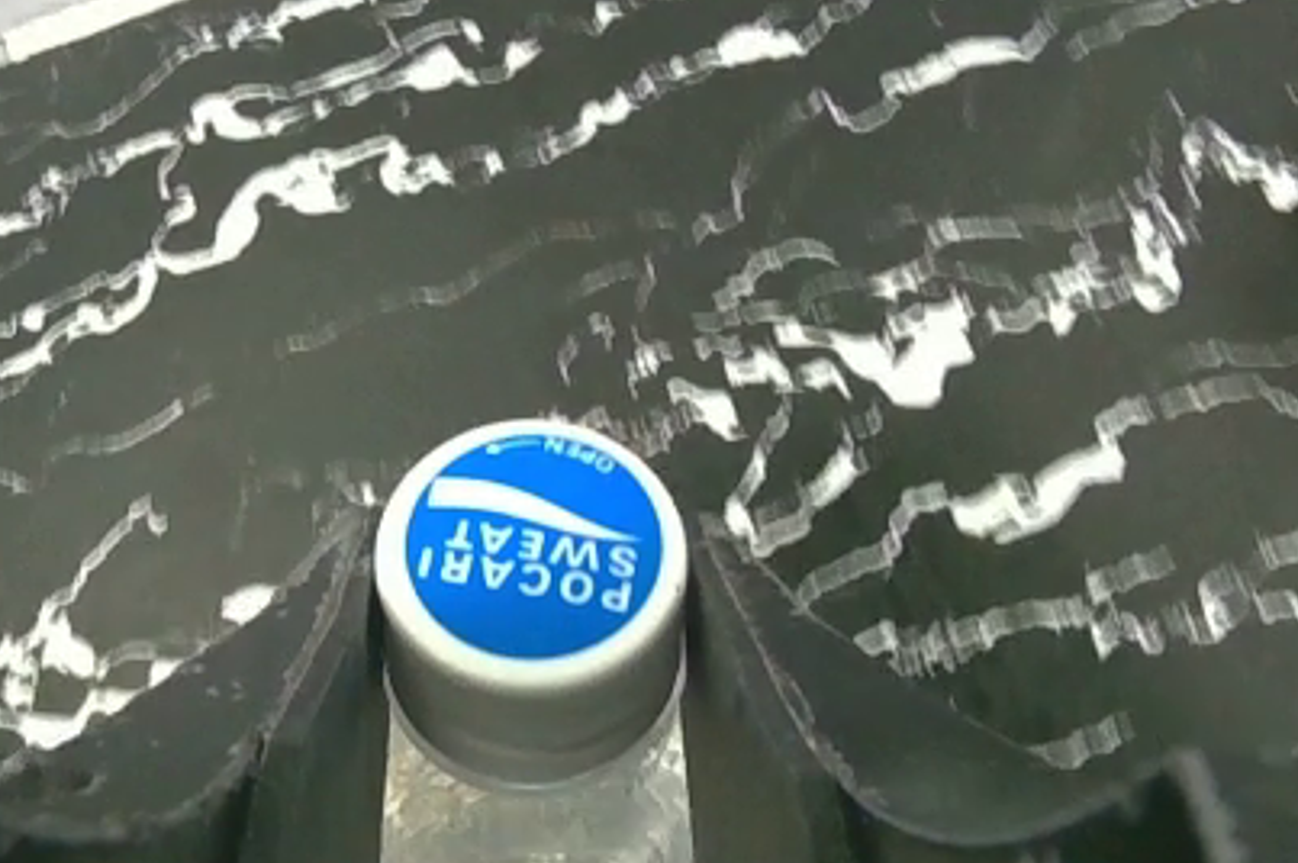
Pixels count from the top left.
The white cap is approximately 1.1 inches in width.
The z-distance from the camera to the white cap is 4.5 inches.
